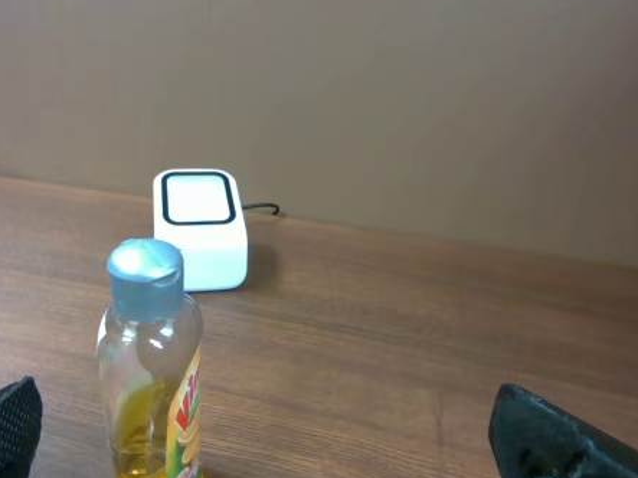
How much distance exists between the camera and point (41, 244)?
0.499 metres

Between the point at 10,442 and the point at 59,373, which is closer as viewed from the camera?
the point at 10,442

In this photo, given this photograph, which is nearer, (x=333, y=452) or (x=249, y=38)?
(x=333, y=452)

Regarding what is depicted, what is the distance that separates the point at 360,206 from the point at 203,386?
354 mm

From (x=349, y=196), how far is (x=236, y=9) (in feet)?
0.880

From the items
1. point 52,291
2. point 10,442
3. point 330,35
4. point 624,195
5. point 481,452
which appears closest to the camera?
point 10,442

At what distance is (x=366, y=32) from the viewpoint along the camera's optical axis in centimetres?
53.6

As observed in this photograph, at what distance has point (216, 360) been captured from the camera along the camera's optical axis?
369 millimetres

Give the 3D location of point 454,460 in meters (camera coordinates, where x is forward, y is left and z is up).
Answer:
(0.317, -0.087, -0.145)

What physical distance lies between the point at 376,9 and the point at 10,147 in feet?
1.814

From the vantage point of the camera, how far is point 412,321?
0.453 metres

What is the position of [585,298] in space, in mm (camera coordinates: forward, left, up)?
(535, -284, -64)

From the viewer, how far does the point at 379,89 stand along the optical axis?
56.3cm

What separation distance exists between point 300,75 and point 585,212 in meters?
0.383

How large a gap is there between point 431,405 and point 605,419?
13.0 cm

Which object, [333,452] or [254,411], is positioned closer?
[333,452]

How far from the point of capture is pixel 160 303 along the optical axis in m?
0.185

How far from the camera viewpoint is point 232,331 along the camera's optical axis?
40.4 cm

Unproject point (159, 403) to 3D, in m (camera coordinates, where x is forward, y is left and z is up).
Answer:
(0.195, 0.069, -0.071)

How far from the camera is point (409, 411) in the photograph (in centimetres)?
35.1

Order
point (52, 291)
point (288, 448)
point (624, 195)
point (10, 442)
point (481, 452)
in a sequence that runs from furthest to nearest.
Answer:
point (624, 195)
point (52, 291)
point (481, 452)
point (288, 448)
point (10, 442)

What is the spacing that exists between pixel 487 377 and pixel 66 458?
0.316 metres

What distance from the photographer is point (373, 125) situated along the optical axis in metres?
0.581
